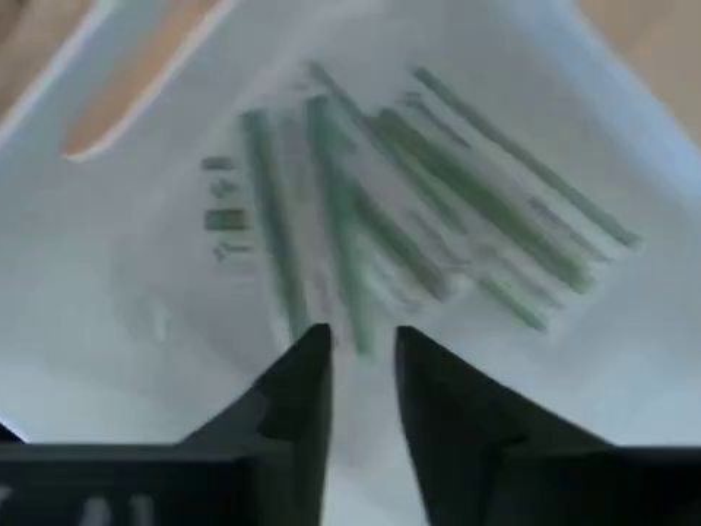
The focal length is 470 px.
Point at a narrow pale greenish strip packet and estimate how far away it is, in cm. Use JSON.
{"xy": [465, 110], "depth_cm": 15.9}
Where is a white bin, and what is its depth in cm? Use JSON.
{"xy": [59, 272], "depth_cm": 15.6}
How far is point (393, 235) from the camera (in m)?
0.163
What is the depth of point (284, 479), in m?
0.043
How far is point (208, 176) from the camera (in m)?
0.160
